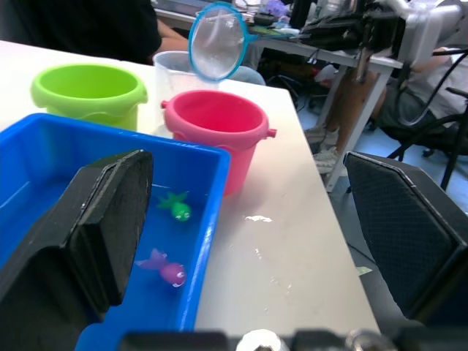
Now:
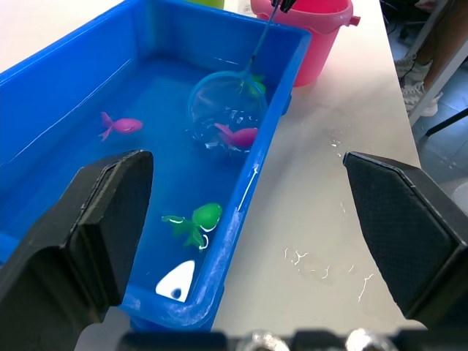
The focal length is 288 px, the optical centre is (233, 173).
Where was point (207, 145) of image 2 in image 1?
hidden
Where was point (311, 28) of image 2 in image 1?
[229, 146]
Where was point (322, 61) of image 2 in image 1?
[245, 169]
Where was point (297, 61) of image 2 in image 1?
[217, 193]
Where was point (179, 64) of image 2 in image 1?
hidden
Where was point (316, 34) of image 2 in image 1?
[235, 152]
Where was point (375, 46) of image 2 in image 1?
[292, 139]
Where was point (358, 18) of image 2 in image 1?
[275, 131]
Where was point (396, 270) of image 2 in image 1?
on the gripper
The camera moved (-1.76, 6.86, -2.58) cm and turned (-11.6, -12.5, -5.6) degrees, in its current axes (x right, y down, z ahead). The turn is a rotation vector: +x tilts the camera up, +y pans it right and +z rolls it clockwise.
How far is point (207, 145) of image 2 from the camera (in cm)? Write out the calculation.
Match in image 1: hidden, so can't triangulate
Estimated depth ≈ 26.4 cm
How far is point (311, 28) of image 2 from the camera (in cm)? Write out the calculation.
Match in image 1: (229, 146)
Lens distortion: small
With the camera's turn undone = (229, 146) rotated by (11.6, 12.5, 5.6) degrees = (300, 87)
Shift in y = 87 - 28 = 59 px
Pixels from centre = 87 - 173 = -86 px
Depth = (focal length * move down - pixels from centre * move ahead) / shift = (288 * 6.86 - (-86) * (-2.58)) / 59 = (1975.68 - 221.88) / 59 = 1753.8 / 59 = 29.7 cm
